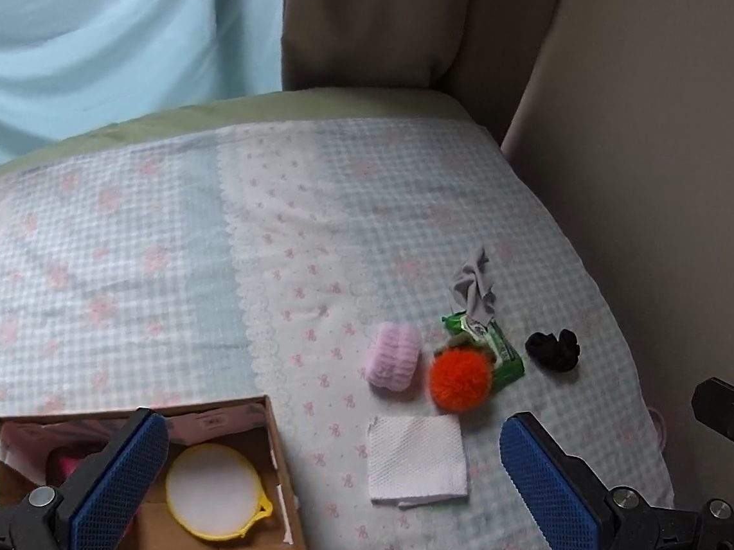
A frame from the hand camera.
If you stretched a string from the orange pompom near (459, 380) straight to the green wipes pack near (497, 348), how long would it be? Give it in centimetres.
It comes to 8.9 centimetres.
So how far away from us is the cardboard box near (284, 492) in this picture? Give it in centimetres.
The camera is 31.6 centimetres from the cardboard box near (284, 492).
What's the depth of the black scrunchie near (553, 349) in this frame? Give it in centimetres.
46.8 centimetres or so.
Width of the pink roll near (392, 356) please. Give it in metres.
About 0.055 metres, judging by the image.
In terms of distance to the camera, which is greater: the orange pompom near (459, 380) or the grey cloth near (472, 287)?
The more distant is the grey cloth.
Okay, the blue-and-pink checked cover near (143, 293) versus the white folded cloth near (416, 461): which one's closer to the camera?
The white folded cloth is closer to the camera.
